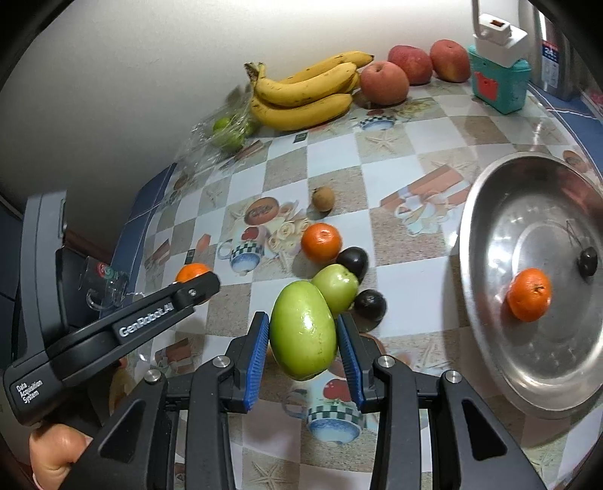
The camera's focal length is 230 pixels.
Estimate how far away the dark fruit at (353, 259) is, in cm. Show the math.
Real span ≈ 2.6 cm
Endpoints: (343, 250), (366, 270)
Span in the image = sqrt((366 - 343)^2 + (270 - 250)^2) = 30 px
Depth = focal length * real span / span in the image = 230 * 2.6 / 30 = 19.9 cm
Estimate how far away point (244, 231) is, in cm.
28.7
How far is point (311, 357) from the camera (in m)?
0.10
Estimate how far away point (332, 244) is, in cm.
19.7
